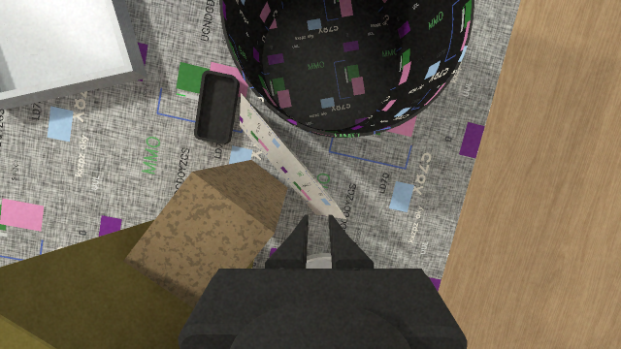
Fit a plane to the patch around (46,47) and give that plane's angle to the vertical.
90°

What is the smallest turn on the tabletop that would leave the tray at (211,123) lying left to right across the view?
79°

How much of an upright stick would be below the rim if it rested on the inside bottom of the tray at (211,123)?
0.8 cm

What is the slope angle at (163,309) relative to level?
80°

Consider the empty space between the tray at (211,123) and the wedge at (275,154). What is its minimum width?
0.7 cm

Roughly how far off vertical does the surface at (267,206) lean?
0°

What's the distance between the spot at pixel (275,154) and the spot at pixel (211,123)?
9.8 cm

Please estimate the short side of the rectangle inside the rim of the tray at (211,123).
3.4 cm

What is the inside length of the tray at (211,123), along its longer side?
7.6 cm

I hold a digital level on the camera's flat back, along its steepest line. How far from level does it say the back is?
7°

